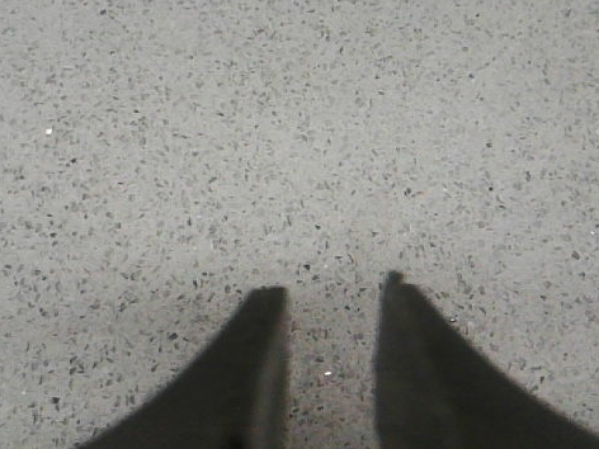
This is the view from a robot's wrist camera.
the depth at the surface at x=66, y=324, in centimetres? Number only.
22.7

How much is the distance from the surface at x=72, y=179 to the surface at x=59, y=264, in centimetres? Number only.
3.3

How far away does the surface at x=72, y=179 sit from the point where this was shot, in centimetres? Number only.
24.5

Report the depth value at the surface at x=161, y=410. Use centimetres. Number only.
7.8

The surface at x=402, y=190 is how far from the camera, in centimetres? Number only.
24.5

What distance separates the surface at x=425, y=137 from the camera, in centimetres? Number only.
25.3

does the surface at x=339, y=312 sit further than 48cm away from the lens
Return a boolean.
False

